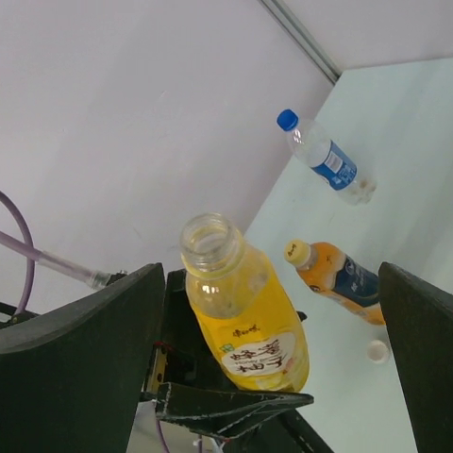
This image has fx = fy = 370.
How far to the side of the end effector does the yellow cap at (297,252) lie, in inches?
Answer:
Right: 1.2in
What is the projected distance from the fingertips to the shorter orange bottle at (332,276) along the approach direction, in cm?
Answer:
Approximately 15.9cm
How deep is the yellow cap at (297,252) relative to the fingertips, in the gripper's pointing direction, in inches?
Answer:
Approximately 6.7in
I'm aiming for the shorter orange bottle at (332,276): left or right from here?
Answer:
Right
